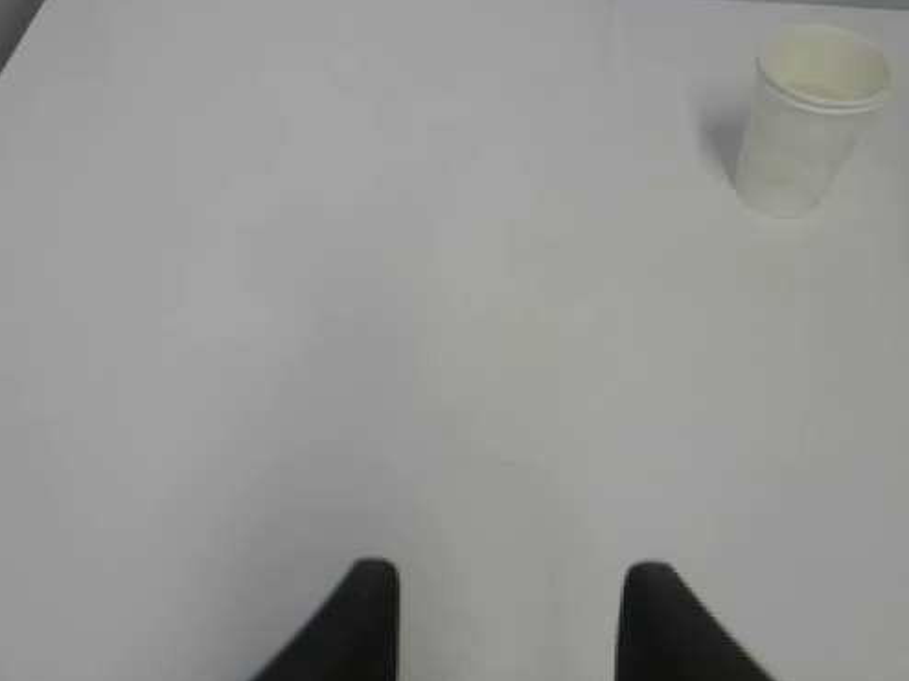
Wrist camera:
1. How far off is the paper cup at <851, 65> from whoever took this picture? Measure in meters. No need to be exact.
0.50 meters.
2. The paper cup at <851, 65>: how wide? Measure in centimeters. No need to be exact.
6 centimeters.
